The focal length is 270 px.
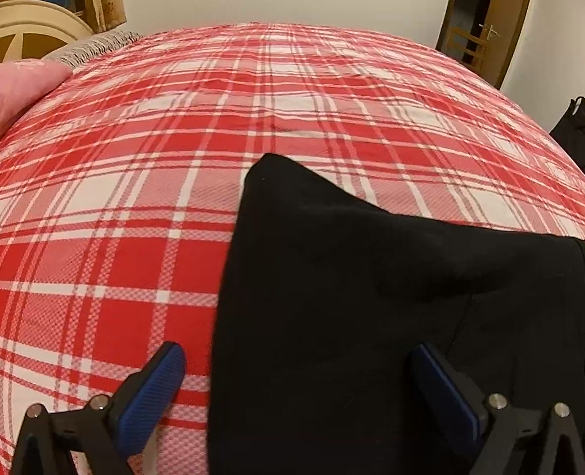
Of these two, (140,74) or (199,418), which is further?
(140,74)

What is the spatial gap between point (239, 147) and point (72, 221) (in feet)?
0.476

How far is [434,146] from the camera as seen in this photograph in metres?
0.247

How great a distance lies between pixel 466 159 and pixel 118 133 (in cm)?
36.9

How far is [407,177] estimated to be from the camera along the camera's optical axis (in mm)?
207

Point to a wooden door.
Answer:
(508, 16)

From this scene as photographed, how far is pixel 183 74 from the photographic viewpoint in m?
0.351

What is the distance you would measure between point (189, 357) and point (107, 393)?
0.047 m

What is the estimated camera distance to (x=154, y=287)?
0.412ft

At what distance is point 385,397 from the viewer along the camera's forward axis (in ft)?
0.316

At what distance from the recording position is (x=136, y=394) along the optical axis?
67 millimetres

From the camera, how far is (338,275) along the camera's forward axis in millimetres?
126

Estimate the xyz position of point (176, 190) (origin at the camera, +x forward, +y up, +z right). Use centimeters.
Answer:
(17.3, 3.4, -7.9)

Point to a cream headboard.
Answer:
(21, 27)

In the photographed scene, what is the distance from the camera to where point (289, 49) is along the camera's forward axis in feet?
1.645

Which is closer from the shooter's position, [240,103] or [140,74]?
[240,103]

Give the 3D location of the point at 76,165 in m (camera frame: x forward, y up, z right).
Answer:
(0.195, 0.077, -0.208)

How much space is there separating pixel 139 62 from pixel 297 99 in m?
0.468

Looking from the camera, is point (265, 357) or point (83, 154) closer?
point (265, 357)

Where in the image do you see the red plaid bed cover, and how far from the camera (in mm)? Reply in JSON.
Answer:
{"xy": [105, 239], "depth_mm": 141}
